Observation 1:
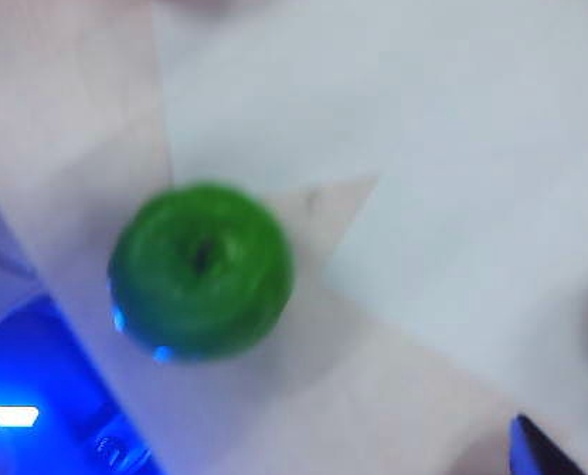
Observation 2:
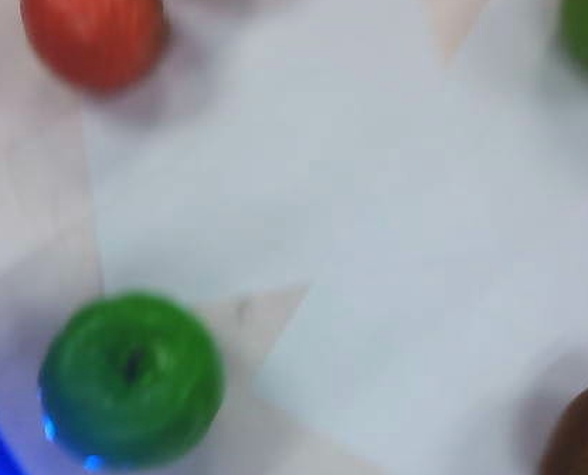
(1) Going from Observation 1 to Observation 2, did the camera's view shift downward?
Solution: No.
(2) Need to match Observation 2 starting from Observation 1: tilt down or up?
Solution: Up.
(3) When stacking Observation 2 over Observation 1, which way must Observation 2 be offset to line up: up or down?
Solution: Up.
